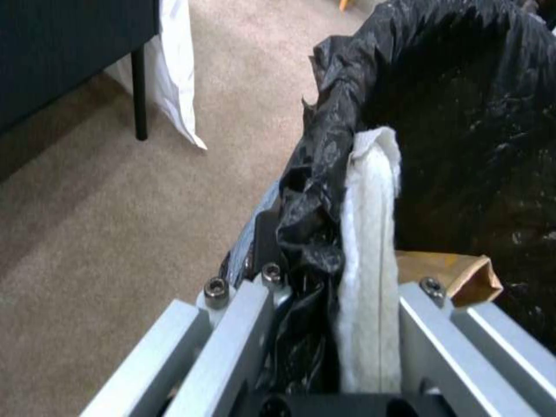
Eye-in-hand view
Quick one: the surface at column 154, row 128 nearer the lens than the surface at column 119, row 218?
no

Please report the distance between the lens and the surface at column 326, row 26. Report lengths in cm. Tell me briefly.
138.0cm or so.

What is the depth value of the surface at column 110, row 200 in cm? Tell me briefly.
It's about 55.8cm away.

What's the depth to the surface at column 116, row 191 in cm? Tell me briefly.
Maybe 57.2cm.

Where along the depth axis is the surface at column 139, row 304, counting from the camera in cm? Tell me briefly.
Roughly 47.8cm.

The surface at column 88, row 154 is how far from the surface at column 119, row 218 in cm? Tell me briefly.
About 14.7cm.

